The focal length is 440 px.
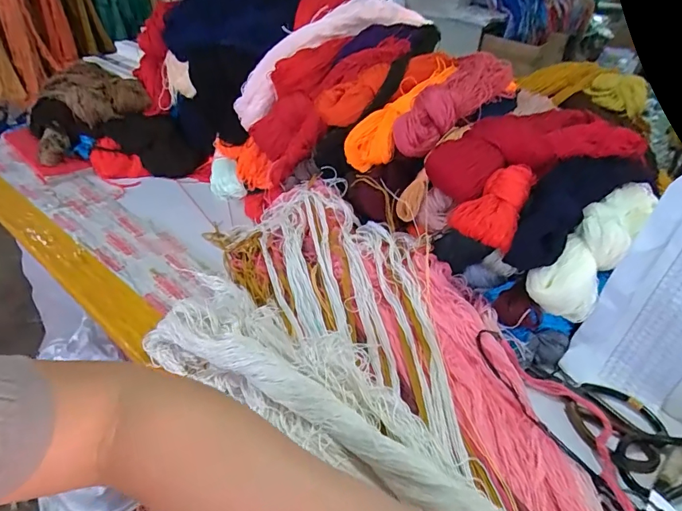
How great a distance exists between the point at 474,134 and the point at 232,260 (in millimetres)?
405

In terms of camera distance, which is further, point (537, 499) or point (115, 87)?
point (115, 87)

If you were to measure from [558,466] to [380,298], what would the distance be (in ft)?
0.93

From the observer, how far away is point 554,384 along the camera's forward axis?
545mm

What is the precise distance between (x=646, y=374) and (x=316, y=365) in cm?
41.2

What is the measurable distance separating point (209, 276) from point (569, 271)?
503mm

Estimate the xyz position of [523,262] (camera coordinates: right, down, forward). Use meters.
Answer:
(0.229, 0.009, 0.550)

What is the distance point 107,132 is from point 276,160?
0.42 metres

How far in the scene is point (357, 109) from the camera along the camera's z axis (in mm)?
675

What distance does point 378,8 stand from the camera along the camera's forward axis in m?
0.84

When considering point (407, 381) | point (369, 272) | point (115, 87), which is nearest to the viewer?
point (407, 381)

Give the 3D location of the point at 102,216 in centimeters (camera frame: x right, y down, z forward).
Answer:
(-43.5, -7.2, 79.9)

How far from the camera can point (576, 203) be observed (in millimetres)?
562

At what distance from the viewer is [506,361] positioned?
0.52 metres

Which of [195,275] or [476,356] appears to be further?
[195,275]

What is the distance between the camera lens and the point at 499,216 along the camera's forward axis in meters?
0.55

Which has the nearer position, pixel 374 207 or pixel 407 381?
pixel 407 381

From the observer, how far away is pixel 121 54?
3.536ft

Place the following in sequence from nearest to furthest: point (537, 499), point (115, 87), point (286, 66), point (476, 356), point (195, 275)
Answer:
point (537, 499)
point (476, 356)
point (195, 275)
point (286, 66)
point (115, 87)

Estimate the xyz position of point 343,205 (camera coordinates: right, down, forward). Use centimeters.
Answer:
(0.4, -7.6, 66.1)

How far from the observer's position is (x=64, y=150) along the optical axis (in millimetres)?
934

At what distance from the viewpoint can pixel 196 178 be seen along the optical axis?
0.94 metres

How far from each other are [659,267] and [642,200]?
137mm
